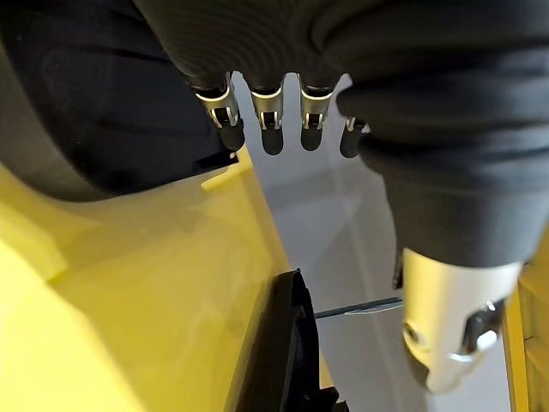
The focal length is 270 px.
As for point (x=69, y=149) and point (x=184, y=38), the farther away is point (x=69, y=149).
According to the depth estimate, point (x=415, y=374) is 9 cm from the camera.
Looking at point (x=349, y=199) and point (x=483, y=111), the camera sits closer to point (x=483, y=111).
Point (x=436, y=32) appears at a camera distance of 4 cm.
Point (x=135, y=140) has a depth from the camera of 19 cm.
